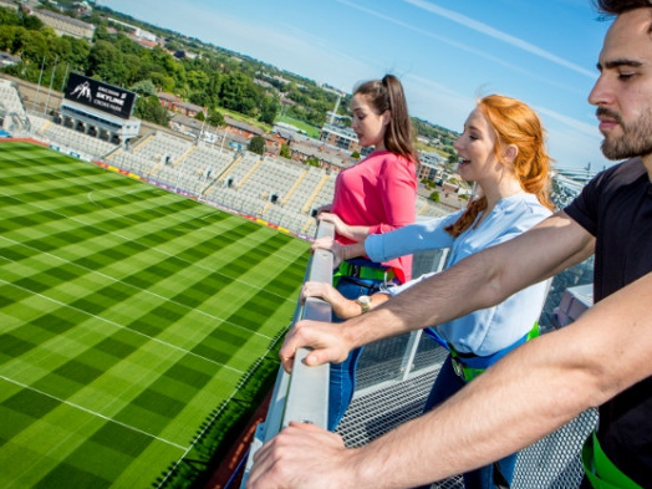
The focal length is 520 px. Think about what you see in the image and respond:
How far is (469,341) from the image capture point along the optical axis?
2.40m

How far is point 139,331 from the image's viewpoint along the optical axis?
57.1 ft

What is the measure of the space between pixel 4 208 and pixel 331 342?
28.2 m

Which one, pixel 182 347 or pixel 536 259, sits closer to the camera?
pixel 536 259

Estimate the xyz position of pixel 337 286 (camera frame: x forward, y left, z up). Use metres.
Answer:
(3.59, -0.09, -0.29)

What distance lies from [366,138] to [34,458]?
10937 mm

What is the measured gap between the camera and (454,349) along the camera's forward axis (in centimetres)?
251

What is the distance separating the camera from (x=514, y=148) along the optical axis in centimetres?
265

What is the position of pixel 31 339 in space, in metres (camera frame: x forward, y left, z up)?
(15.53, 8.28, -2.67)

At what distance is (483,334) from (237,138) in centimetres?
7877

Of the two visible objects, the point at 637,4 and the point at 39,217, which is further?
the point at 39,217

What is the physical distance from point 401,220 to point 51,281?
1889 centimetres

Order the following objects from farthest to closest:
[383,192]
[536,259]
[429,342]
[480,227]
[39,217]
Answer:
[39,217] → [429,342] → [383,192] → [480,227] → [536,259]

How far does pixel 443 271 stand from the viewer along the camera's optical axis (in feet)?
6.00

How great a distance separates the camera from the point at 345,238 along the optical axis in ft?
12.0

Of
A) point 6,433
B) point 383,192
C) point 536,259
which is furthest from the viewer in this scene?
point 6,433

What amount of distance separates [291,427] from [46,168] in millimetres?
37086

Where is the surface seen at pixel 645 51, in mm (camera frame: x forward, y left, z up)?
(1370, -892, 540)

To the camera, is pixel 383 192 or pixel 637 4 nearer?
pixel 637 4

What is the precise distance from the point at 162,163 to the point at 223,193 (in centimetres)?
964

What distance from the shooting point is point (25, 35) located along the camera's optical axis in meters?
82.7

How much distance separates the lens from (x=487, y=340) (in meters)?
2.39

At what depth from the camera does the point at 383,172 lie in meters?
3.60
